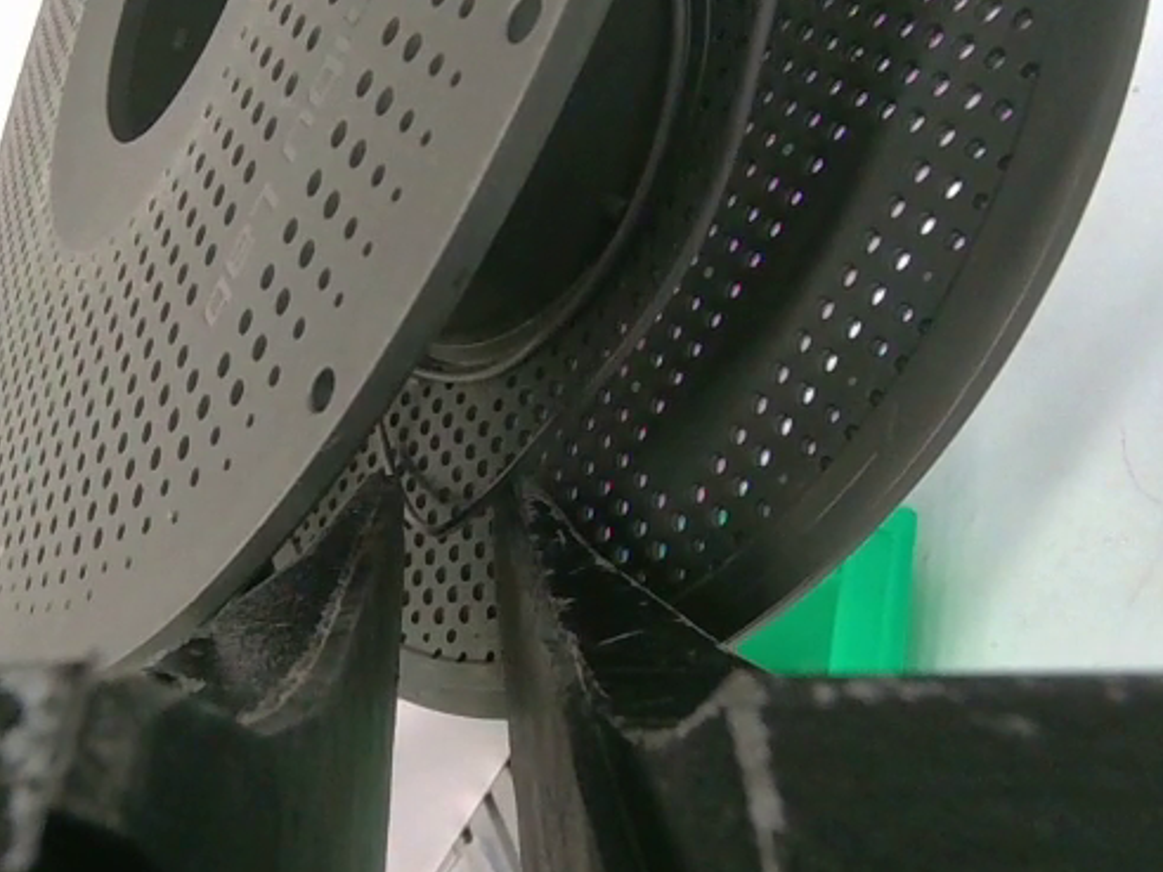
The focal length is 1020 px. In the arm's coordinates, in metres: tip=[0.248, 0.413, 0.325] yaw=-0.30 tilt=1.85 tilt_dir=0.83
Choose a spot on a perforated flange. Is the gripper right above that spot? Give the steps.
Perforated flange: pixel (294, 211)
Where the gripper would land: (448, 496)
Error right in the picture ≈ 0.030 m, ignoring height (the point only appears left of the landing spot because of the viewpoint)
Error up in the picture ≈ -0.023 m, ignoring height (the point only appears above the landing spot because of the viewpoint)
Picture right, in the arm's axes = (cos(yaw), sin(yaw)) = (cos(-0.30), sin(-0.30)) = (0.955, -0.296)
Picture up, in the arm's axes = (-sin(yaw), cos(yaw)) = (0.296, 0.955)
Move = error right × picture right + error up × picture up = 0.030 × (0.955, -0.296) + (-0.023) × (0.296, 0.955) = (0.022, -0.031) m
Target = tip + move = (0.248, 0.413) + (0.022, -0.031) = (0.270, 0.382) m
Distance to move = √(0.022² + (-0.031)²) = 0.038 m
Lined up (within 0.02 m)? 0.038 ≥ 0.02, so no
